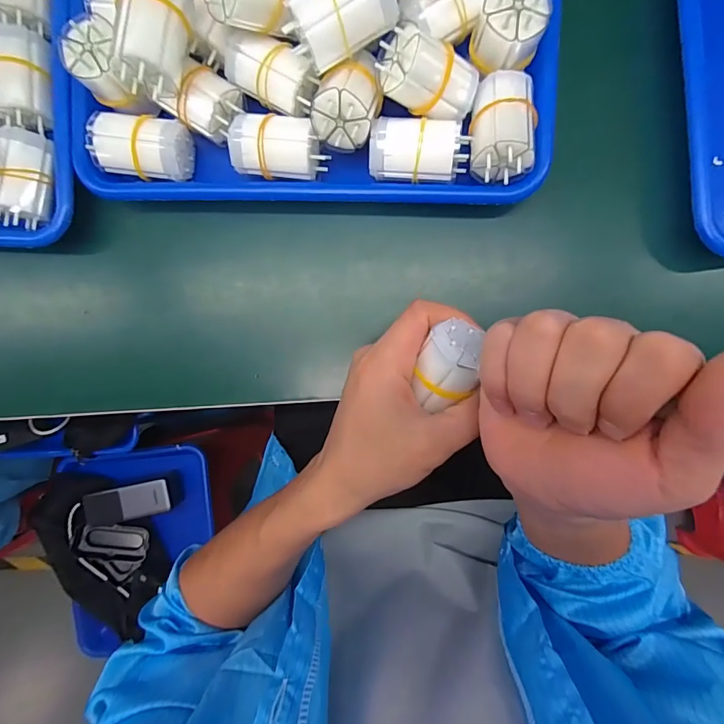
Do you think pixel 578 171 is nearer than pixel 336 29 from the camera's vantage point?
No

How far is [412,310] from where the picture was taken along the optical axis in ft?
0.800

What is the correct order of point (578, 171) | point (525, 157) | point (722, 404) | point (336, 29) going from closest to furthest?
point (722, 404), point (336, 29), point (525, 157), point (578, 171)

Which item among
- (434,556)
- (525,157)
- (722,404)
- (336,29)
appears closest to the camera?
(722,404)

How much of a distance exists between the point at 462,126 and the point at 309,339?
18.1 cm

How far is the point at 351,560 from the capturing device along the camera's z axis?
0.427 metres

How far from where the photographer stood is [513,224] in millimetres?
314

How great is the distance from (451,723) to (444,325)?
22.9 centimetres

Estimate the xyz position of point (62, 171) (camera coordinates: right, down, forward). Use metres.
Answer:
(-0.215, -0.137, 0.306)

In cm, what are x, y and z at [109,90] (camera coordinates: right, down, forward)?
(-17.0, -18.2, 28.5)

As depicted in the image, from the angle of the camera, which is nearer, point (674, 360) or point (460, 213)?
point (674, 360)

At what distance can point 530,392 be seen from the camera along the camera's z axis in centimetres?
17.9

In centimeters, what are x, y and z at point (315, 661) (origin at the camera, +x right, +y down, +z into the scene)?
(-2.7, 17.4, 24.6)

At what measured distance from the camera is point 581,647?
0.905 ft

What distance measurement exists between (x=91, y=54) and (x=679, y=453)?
37.8 centimetres

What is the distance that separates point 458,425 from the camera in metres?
0.235

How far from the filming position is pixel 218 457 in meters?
0.853

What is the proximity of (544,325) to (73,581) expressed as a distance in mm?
834

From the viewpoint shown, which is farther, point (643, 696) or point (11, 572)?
point (11, 572)

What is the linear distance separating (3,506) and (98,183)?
836mm

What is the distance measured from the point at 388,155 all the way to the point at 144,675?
0.398 meters

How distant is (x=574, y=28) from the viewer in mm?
306

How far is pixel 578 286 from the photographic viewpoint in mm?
316
